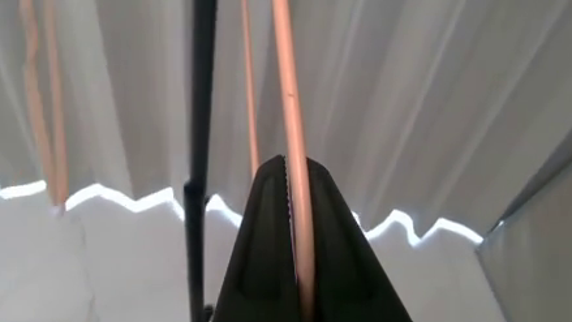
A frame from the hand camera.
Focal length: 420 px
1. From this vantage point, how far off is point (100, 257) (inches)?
47.1 inches
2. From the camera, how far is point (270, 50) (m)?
0.989 metres
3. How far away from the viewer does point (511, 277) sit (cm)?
135.4 centimetres
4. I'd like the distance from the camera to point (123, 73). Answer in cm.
102.8 centimetres
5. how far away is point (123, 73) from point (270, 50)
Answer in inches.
14.6 inches
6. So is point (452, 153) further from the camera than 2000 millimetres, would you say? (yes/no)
no
